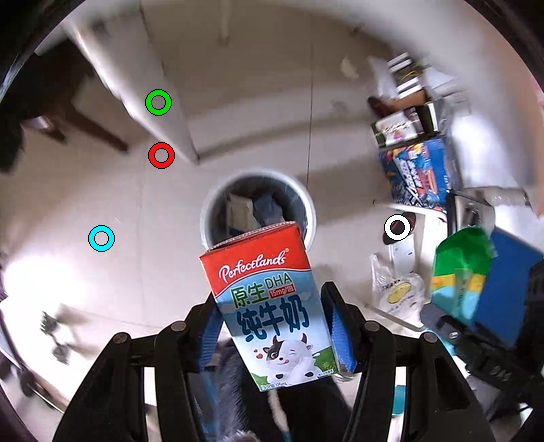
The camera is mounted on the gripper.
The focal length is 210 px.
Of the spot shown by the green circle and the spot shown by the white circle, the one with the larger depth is the spot shown by the white circle.
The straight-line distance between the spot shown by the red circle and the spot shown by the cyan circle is 37.8 cm.
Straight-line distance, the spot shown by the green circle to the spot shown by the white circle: 96.3 cm.
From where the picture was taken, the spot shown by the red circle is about 59.5 cm away.
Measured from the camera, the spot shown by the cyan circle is 57.2 cm away.
